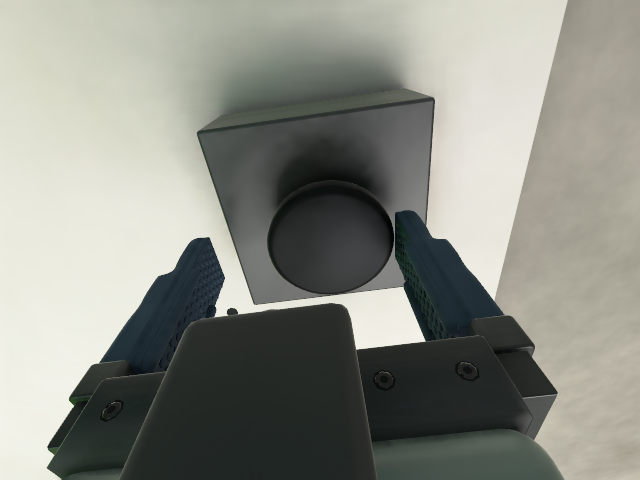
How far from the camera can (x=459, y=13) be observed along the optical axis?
16.7cm

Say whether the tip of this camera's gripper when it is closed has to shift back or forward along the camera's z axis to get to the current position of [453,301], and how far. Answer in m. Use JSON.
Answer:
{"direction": "back", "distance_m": 0.064}

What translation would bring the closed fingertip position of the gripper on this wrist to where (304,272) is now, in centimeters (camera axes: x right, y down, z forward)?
(0.0, 1.4, 0.1)

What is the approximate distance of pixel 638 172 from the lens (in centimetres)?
26.0

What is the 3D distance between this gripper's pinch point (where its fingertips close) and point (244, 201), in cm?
4.4

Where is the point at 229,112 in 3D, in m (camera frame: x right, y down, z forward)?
(-0.058, -0.081, 0.190)

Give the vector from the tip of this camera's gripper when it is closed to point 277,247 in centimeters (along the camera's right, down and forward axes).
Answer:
(-1.4, 0.0, -0.8)

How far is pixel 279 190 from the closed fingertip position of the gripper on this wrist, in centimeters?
3.5

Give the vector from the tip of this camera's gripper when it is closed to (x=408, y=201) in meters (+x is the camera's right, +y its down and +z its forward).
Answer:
(0.059, -0.026, 0.014)

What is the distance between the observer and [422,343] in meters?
0.071

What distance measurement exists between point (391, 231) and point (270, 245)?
0.061 m

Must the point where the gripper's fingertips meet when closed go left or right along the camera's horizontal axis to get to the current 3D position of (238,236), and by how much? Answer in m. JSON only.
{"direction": "left", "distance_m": 0.042}

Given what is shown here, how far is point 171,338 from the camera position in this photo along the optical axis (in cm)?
10.7

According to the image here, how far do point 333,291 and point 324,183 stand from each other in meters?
0.062

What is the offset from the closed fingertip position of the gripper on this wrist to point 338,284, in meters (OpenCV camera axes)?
(0.018, 0.021, 0.006)

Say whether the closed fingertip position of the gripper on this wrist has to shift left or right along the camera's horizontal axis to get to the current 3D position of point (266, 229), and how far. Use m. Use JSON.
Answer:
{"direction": "left", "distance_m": 0.024}

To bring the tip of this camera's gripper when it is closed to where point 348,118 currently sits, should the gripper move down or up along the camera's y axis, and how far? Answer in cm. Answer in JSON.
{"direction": "up", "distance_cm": 6.4}

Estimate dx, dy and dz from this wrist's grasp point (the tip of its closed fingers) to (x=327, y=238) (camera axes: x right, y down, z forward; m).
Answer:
(0.012, -0.004, -0.010)

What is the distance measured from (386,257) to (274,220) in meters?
0.061

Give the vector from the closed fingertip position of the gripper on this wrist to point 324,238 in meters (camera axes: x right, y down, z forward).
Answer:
(0.010, -0.004, -0.010)
